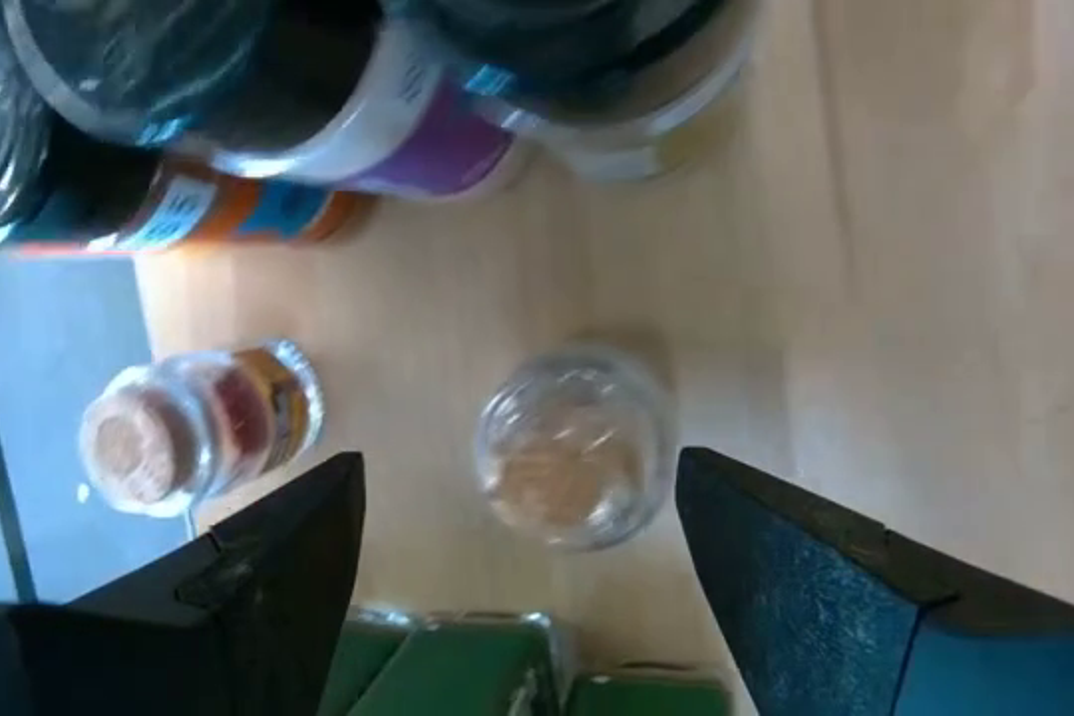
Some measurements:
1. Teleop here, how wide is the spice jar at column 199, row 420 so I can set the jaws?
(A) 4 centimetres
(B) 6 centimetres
A
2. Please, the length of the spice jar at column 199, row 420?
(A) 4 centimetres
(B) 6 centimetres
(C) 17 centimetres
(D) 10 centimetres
B
